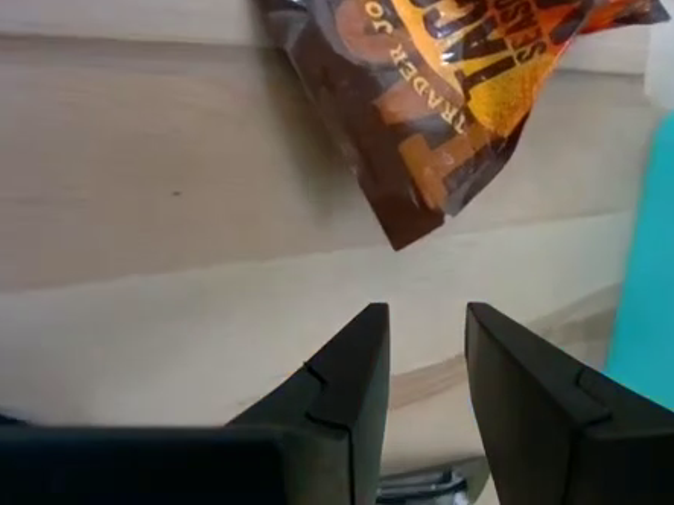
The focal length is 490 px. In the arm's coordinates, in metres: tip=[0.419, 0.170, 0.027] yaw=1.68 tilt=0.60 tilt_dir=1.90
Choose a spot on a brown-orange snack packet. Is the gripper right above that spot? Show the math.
Brown-orange snack packet: pixel (423, 40)
Spot straight below the gripper: (347, 277)
Gap right in the picture ≈ 0.015 m
Gap up in the picture ≈ 0.064 m
Picture right, in the arm's axes = (cos(yaw), sin(yaw)) = (cos(1.68), sin(1.68)) = (-0.109, 0.994)
Picture up, in the arm's axes = (-sin(yaw), cos(yaw)) = (-0.994, -0.109)
Move = gap right * picture right + gap up * picture up = 0.015 * (-0.109, 0.994) + 0.064 * (-0.994, -0.109) = (-0.065, 0.008) m
Goal = tip + move = (0.419, 0.170) + (-0.065, 0.008) = (0.354, 0.178) m
Distance to move = sqrt((-0.065)^2 + 0.008^2) = 0.065 m
Lined up (within 0.02 m)? 0.065 >= 0.02, so no
